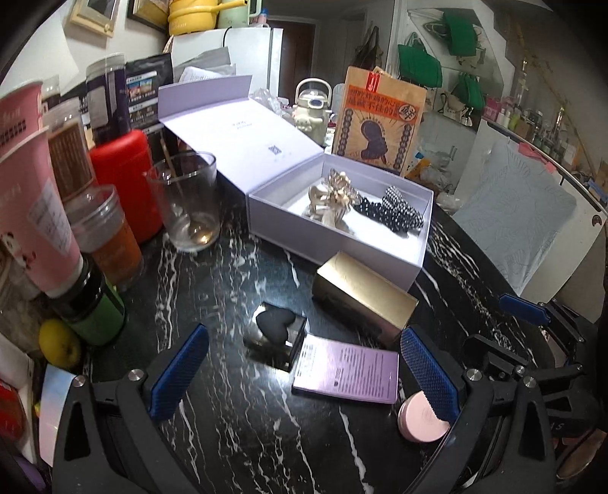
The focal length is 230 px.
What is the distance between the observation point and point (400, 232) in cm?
32.1

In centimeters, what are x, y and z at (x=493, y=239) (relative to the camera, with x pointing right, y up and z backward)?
(66.1, 6.1, -61.5)

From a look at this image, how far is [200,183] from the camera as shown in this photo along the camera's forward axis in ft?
0.686

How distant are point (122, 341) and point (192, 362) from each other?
0.517 ft

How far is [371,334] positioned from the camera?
202 mm

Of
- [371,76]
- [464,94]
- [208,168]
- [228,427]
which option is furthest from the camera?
[464,94]

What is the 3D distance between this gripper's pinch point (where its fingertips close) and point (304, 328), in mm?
70

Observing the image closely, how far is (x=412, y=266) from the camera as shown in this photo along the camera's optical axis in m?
0.204

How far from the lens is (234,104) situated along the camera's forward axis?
13.78 inches

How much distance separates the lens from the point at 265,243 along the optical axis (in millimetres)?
286

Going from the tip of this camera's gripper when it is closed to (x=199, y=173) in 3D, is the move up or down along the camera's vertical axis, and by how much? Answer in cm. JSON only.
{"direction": "up", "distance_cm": 11.6}

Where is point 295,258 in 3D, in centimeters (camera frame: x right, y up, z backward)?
(-0.9, -0.2, -27.1)

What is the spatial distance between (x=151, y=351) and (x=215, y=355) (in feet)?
0.210

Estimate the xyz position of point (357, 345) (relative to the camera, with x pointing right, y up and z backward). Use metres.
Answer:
(0.050, -0.080, -0.199)

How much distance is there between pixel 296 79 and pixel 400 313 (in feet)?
12.234

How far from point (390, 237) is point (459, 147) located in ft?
6.649

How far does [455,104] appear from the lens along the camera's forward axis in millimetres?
1530

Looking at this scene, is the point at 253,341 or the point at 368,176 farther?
the point at 368,176

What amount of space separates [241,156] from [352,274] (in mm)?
213

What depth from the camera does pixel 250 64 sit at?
2.299 ft

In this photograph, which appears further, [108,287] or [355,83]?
[355,83]

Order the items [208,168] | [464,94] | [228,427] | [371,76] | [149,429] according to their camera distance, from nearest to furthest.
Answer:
1. [149,429]
2. [228,427]
3. [208,168]
4. [371,76]
5. [464,94]

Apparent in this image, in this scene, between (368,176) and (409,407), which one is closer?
(409,407)

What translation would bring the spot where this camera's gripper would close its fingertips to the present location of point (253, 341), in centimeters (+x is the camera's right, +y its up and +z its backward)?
(-3.8, -3.0, -3.9)

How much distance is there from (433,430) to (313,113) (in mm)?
600

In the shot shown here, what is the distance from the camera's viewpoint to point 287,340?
0.170m

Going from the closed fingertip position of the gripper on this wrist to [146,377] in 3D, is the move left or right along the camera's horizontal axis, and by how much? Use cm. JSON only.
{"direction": "left", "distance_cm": 5.6}
